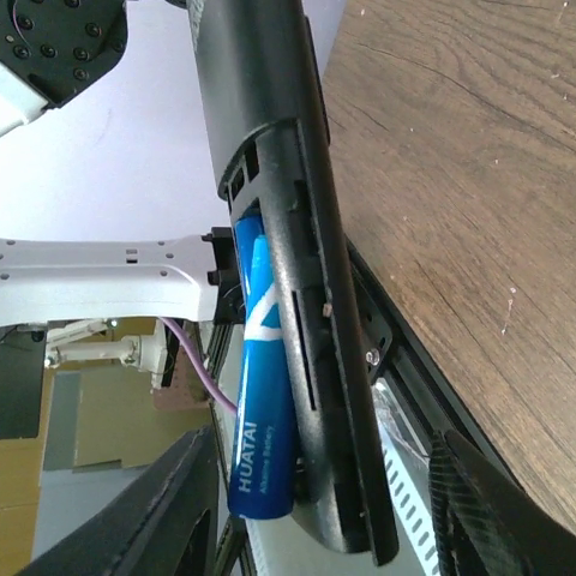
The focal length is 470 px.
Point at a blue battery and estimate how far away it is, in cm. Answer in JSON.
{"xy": [261, 486], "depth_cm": 6.7}
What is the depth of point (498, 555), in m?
0.061
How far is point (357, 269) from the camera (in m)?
0.489
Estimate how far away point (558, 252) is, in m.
0.282
